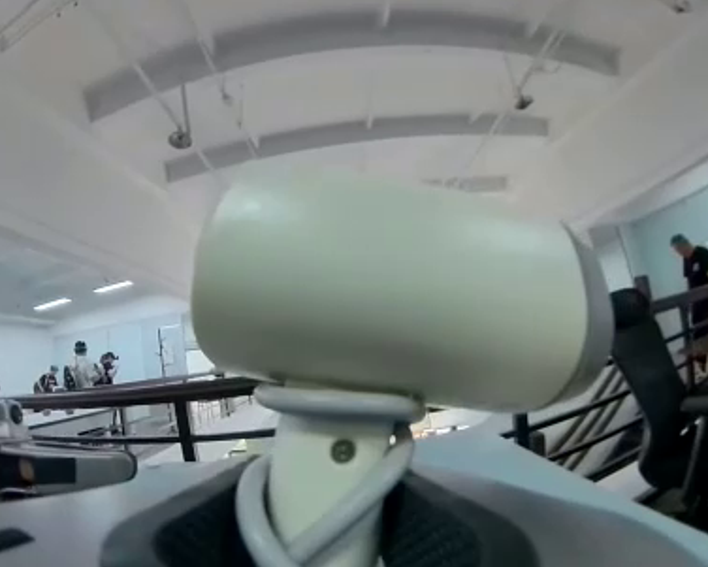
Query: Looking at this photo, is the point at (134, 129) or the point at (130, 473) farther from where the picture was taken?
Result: the point at (134, 129)
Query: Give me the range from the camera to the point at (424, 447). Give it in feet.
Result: 2.5 ft
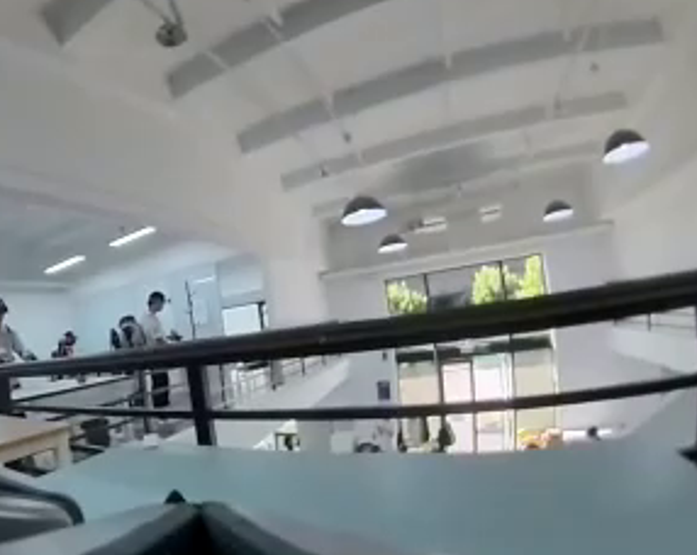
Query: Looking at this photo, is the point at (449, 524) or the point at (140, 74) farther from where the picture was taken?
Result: the point at (140, 74)
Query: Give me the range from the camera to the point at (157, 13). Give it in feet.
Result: 6.1 ft
